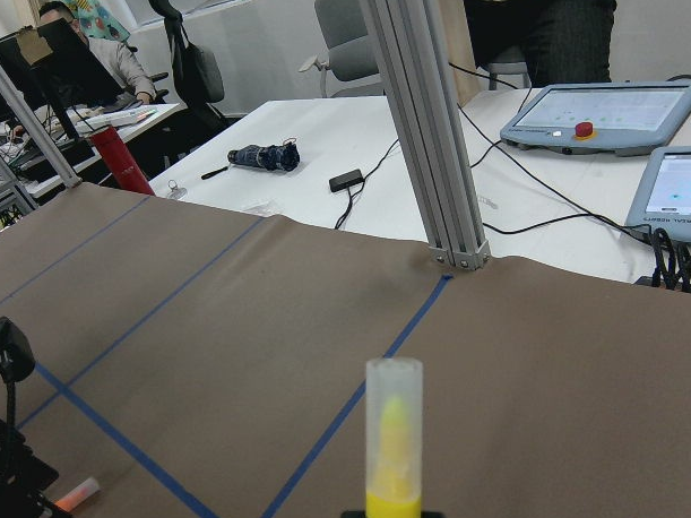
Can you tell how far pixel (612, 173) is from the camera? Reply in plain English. Pixel (612, 173) sits 85.0 cm from the camera.
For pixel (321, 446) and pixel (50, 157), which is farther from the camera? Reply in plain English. For pixel (321, 446) versus pixel (50, 157), the deeper object is pixel (50, 157).
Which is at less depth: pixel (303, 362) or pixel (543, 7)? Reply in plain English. Between pixel (303, 362) and pixel (543, 7), the one that comes first in depth is pixel (303, 362).
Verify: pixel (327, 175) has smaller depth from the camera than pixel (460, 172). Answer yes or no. No
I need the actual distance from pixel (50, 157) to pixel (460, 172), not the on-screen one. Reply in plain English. Going straight from pixel (50, 157) to pixel (460, 172) covers 120.1 cm.
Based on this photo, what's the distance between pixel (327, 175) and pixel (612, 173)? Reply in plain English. The vector from pixel (327, 175) to pixel (612, 173) has a length of 59.6 cm.
